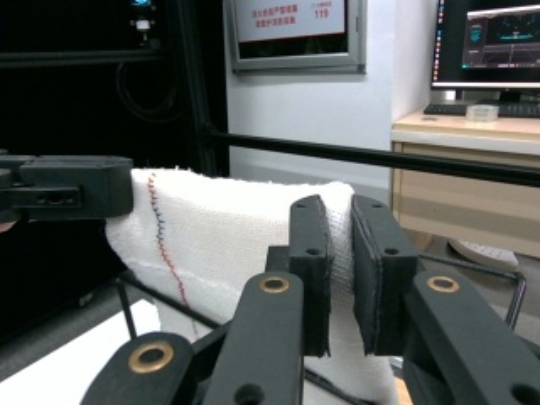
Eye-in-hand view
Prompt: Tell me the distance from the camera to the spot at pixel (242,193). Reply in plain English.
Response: The picture puts the spot at pixel (242,193) at a depth of 5.8 in.

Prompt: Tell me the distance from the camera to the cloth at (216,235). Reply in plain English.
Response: The picture puts the cloth at (216,235) at a depth of 6.0 in.

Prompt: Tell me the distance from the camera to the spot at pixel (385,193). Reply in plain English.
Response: The picture puts the spot at pixel (385,193) at a depth of 54.4 in.

